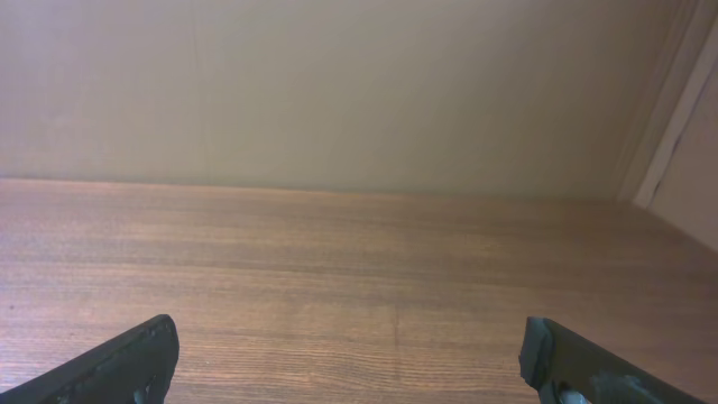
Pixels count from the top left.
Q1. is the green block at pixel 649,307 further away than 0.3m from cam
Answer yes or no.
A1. I can't spot any green block.

